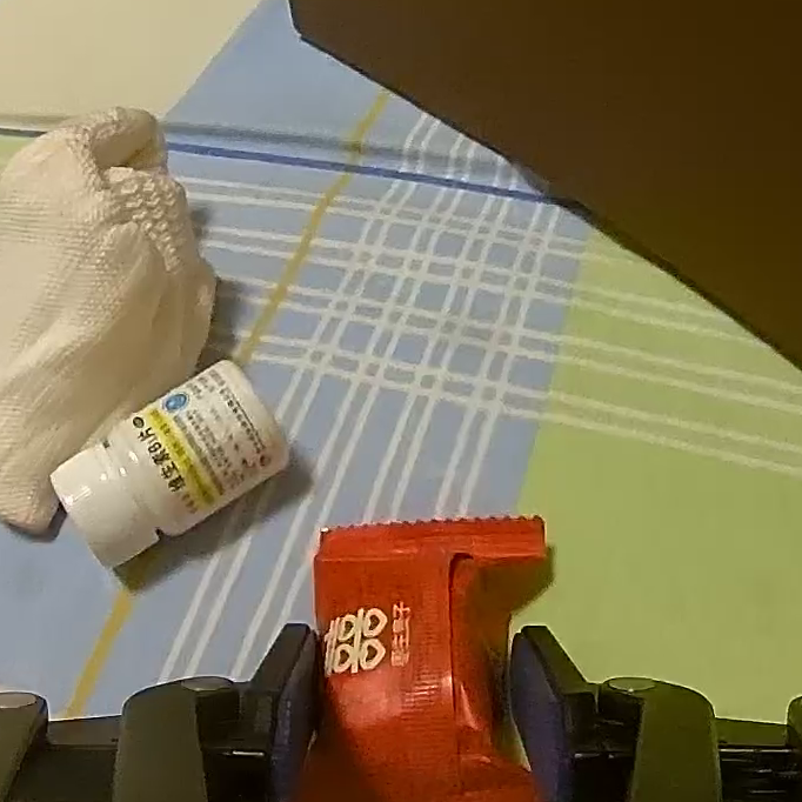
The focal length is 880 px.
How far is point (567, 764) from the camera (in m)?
0.10
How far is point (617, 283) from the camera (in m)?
0.22
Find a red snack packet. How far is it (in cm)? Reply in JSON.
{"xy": [405, 755], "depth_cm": 12.7}
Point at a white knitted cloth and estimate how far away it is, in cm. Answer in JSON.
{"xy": [78, 309], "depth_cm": 17.6}
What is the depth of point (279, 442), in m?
0.18
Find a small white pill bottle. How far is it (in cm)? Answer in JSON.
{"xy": [202, 442], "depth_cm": 17.5}
